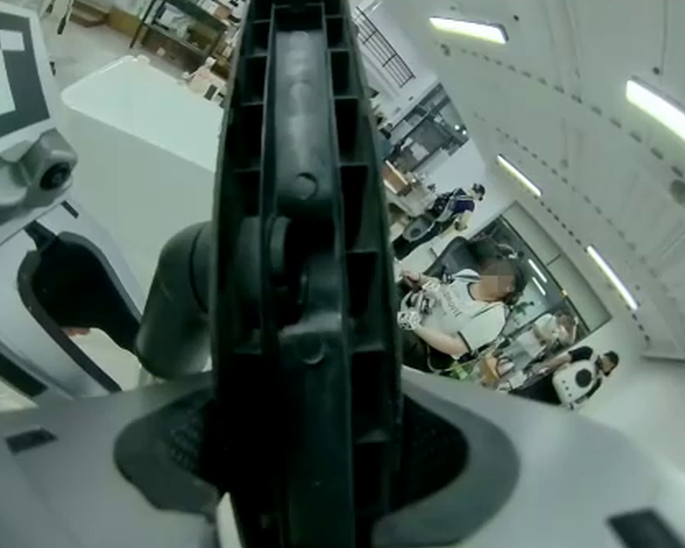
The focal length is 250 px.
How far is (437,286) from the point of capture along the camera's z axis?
4.384 ft

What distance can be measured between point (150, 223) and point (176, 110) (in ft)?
1.641

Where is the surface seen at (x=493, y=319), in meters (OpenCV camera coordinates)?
(0.766, 0.241, 1.180)

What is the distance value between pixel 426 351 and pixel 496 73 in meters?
3.705

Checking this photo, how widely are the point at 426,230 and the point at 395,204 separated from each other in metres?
0.811

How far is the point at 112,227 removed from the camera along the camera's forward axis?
72.3cm

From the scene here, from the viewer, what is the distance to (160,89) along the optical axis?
29.57 inches

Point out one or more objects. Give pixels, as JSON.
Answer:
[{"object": "ceiling", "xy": [562, 0]}, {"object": "floor nozzle", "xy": [289, 281]}]

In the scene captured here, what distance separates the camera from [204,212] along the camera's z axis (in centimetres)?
86.1

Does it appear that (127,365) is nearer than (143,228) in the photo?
Yes

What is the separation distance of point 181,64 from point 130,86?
2831 millimetres

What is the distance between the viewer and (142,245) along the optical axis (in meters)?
0.848

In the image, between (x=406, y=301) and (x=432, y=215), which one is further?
(x=432, y=215)

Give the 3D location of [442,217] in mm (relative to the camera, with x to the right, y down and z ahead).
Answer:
(1310, -711, 3075)

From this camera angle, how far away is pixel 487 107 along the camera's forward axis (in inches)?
138.67

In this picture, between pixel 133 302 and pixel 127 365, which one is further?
pixel 127 365

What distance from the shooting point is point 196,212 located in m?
0.845

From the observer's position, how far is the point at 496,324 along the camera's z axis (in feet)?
3.878
